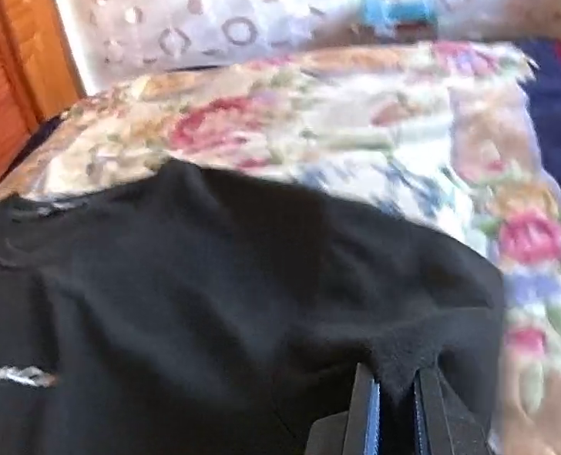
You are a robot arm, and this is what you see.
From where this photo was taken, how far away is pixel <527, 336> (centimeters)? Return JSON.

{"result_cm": 47.0}

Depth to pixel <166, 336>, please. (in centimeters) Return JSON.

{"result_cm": 23.7}

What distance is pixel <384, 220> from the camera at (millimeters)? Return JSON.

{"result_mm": 247}

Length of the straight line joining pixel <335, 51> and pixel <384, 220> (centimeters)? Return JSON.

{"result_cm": 113.2}

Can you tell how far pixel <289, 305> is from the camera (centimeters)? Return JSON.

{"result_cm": 22.9}

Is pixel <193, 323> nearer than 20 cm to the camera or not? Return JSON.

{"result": false}

